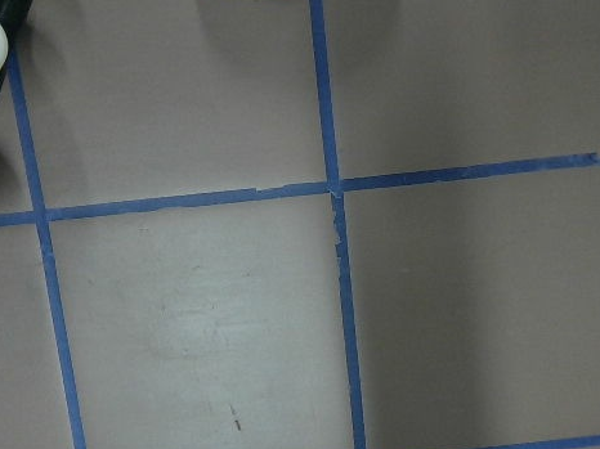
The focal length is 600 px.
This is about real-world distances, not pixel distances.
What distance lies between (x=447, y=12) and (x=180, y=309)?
314 millimetres

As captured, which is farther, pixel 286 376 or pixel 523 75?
pixel 286 376

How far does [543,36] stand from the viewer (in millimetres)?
461

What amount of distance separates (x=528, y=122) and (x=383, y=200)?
12.7 centimetres

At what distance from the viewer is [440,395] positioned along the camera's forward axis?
49.4 centimetres

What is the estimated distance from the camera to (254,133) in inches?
18.71

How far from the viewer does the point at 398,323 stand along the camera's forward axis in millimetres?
489

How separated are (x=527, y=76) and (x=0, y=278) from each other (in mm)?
451

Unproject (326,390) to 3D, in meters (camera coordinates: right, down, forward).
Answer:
(0.022, 0.140, 0.497)

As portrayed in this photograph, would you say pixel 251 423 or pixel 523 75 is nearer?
pixel 523 75

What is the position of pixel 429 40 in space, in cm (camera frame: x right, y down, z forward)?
(9.9, -14.0, 46.4)

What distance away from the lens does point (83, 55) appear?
472mm

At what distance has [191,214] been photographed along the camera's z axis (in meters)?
0.484

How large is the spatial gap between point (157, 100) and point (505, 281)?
0.313m

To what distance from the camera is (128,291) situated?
0.492m

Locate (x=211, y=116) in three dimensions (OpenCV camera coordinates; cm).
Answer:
(-6.9, -8.4, 47.5)

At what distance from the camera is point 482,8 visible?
46.0 centimetres

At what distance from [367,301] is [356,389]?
0.076 metres

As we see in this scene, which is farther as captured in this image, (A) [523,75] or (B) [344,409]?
(B) [344,409]

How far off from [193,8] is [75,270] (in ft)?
0.751

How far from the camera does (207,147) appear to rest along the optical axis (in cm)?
47.8
